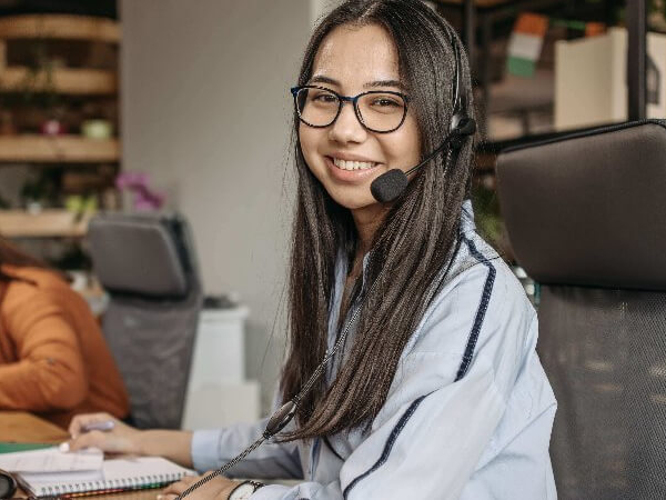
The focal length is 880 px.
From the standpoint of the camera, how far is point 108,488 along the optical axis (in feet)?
3.84

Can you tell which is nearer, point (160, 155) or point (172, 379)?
point (172, 379)

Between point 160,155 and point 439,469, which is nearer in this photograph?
point 439,469

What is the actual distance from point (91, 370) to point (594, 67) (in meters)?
1.55

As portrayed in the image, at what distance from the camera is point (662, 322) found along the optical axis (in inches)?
40.4

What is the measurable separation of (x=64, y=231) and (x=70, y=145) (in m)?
0.45

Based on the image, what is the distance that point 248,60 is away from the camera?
3458mm

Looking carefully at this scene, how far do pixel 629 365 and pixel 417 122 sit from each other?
1.28 feet

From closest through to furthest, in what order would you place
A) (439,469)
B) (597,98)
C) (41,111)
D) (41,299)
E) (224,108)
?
1. (439,469)
2. (41,299)
3. (597,98)
4. (224,108)
5. (41,111)

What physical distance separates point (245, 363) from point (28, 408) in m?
1.79

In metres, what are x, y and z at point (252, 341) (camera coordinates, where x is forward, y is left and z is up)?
(3.50, 0.32, -0.37)

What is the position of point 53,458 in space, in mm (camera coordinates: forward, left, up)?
(1281, 412, -307)

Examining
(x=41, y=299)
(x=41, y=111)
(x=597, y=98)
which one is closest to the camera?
(x=41, y=299)

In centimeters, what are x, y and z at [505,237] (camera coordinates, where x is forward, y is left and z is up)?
(129, -25, 2)

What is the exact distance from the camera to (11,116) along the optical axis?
14.9 feet

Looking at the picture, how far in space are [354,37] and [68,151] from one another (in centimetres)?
371

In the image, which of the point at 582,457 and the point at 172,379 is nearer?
the point at 582,457

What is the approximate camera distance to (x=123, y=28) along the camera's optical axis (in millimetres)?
4556

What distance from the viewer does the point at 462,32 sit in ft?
9.01

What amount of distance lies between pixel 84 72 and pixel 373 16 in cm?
388

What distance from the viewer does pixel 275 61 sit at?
3.28 m

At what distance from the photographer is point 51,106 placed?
442 centimetres

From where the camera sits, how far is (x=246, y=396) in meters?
3.36
